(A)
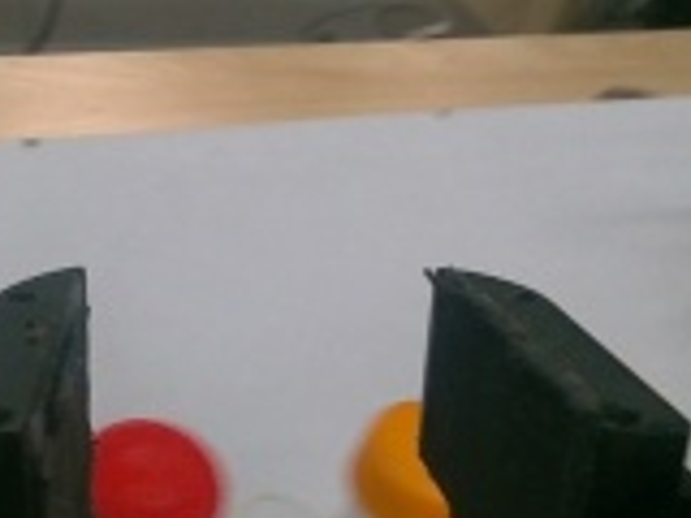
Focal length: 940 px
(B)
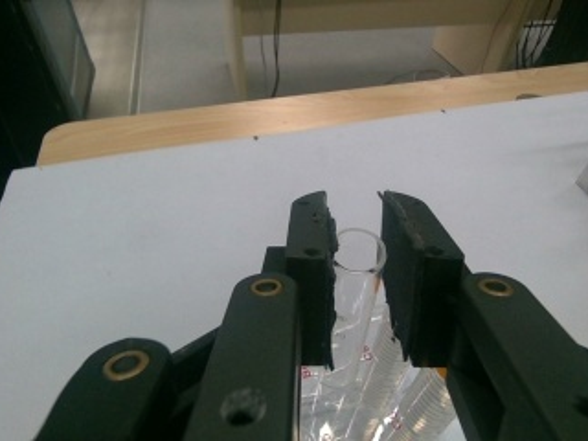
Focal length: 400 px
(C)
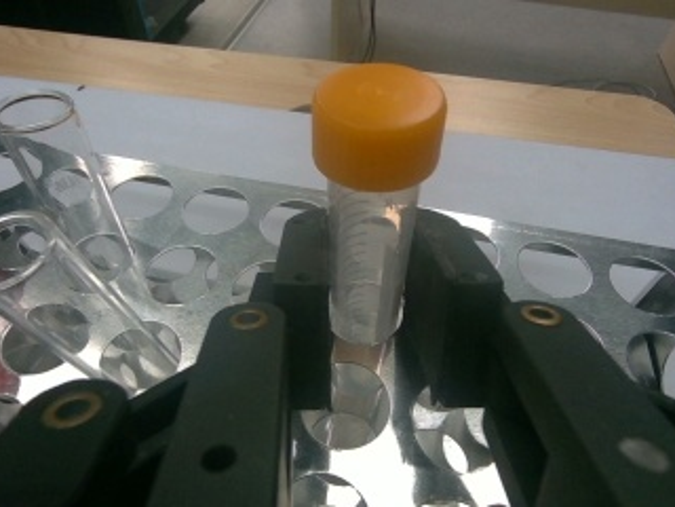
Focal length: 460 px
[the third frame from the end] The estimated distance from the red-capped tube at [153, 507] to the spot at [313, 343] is 9.0 inches.
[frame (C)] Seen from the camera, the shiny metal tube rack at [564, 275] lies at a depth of 8.3 inches.
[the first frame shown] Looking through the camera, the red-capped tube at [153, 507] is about 4.0 inches away.
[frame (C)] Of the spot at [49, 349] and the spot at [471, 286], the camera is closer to the spot at [471, 286].
